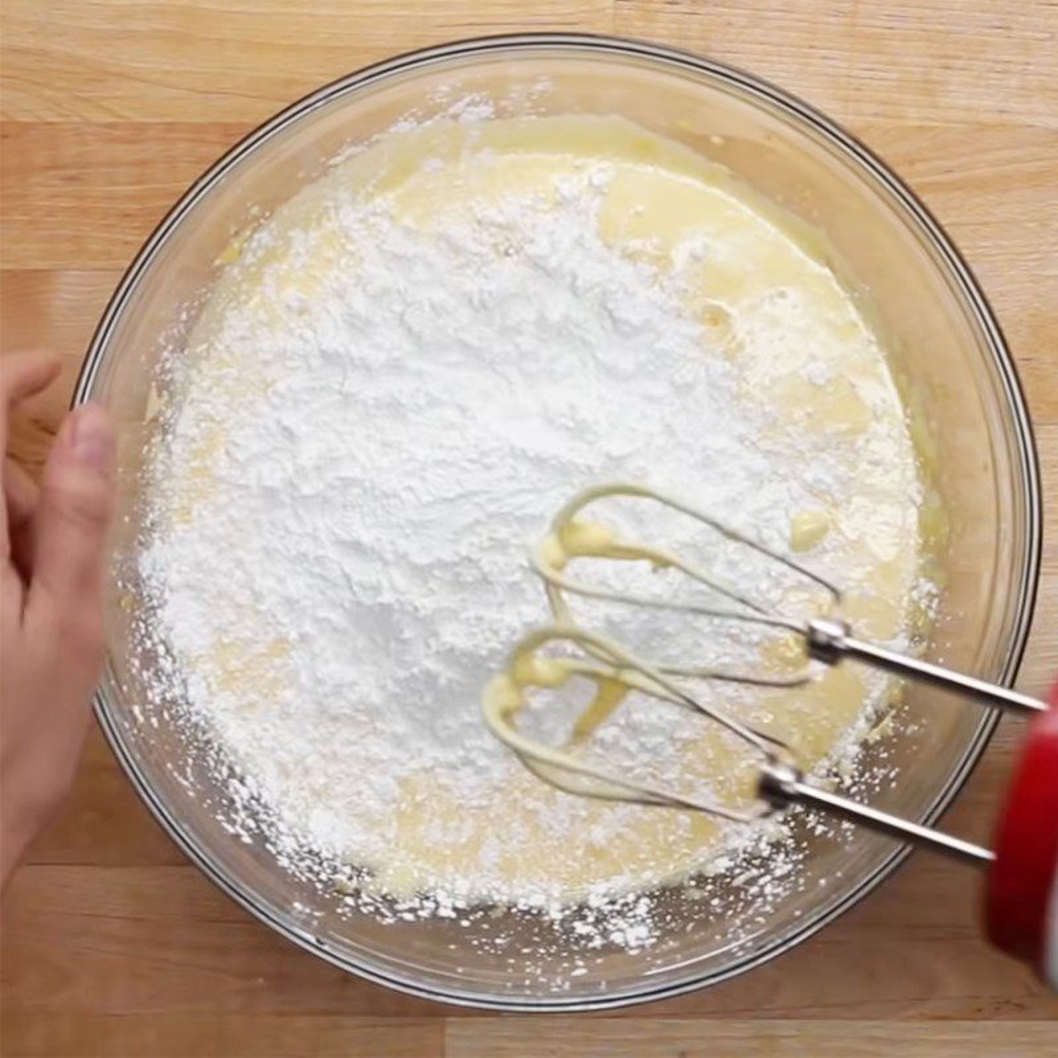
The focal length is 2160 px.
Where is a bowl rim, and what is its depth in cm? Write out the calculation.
Pixel: (870, 172)
Edges: (586, 1005), (626, 40)
Apparent span = sqrt((626 - 586)^2 + (1005 - 40)^2) = 966 px
Real span ≈ 27.0 cm
Distance from the camera = focal length * real span / apparent span = 2160 * 27.0 / 966 = 60.4 cm
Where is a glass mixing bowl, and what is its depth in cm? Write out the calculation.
Pixel: (929, 380)
Edges: (426, 995), (757, 82)
Apparent span = sqrt((757 - 426)^2 + (995 - 82)^2) = 971 px
Real span ≈ 27.8 cm
Distance from the camera = focal length * real span / apparent span = 2160 * 27.8 / 971 = 61.8 cm
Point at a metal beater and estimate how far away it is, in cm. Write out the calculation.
Pixel: (671, 679)
Edges: (536, 631), (992, 853)
Apparent span = sqrt((992 - 536)^2 + (853 - 631)^2) = 507 px
Real span ≈ 12.6 cm
Distance from the camera = focal length * real span / apparent span = 2160 * 12.6 / 507 = 53.7 cm
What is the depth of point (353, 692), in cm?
59.9
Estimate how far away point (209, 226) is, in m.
0.625
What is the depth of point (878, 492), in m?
0.610
